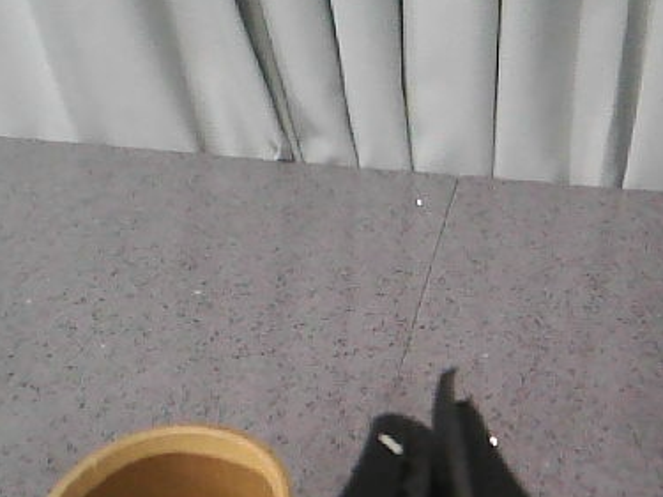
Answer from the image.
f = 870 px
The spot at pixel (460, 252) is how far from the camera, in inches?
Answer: 25.3
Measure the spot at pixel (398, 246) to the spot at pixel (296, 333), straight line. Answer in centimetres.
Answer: 12.2
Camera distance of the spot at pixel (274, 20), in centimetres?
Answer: 69.9
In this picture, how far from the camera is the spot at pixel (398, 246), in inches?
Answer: 25.7
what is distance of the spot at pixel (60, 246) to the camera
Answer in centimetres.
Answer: 68.0
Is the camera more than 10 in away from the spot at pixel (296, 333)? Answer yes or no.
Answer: Yes.
